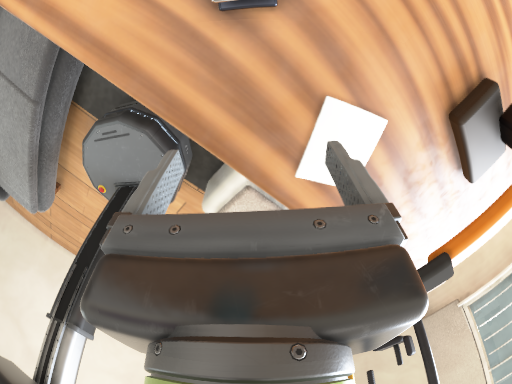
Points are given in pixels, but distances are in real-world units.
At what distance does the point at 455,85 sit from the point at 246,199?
80.8 centimetres

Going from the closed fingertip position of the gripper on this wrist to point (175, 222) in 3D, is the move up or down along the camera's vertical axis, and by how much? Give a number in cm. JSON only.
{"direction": "down", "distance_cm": 3.9}

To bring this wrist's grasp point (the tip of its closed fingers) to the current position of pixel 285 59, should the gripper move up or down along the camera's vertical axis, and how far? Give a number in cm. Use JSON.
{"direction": "up", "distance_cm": 9.3}

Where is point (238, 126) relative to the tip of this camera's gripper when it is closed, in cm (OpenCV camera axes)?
(-1.5, -3.9, 5.4)

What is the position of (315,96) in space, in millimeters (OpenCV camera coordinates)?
(58, -93, 195)

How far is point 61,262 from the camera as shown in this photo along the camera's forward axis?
1.644m

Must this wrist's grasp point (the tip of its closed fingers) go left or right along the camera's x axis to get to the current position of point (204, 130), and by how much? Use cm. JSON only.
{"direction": "left", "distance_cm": 5.1}

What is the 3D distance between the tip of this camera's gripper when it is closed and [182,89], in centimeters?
10.3

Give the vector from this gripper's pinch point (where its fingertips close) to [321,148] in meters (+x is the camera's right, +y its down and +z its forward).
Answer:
(0.073, -0.020, 0.066)

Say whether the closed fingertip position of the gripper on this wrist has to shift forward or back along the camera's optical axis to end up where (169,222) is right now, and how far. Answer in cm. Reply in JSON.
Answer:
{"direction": "back", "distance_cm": 8.5}

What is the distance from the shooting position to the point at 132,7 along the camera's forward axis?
0.430 feet

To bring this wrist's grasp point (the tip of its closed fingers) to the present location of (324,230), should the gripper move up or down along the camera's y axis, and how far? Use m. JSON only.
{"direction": "down", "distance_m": 0.040}

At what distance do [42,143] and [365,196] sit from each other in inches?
52.38

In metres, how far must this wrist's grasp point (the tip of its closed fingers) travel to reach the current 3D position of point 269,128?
0.069

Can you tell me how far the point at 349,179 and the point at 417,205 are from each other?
0.270 metres

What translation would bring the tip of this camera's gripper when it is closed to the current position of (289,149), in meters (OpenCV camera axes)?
(0.039, -0.018, 0.071)

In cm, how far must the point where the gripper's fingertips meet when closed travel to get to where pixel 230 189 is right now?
77.4

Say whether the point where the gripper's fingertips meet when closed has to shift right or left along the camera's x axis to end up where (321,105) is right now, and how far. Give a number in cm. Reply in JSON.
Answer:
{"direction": "right", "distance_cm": 6.8}

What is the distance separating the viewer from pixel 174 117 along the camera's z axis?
207 millimetres

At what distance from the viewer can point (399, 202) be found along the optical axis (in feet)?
0.927
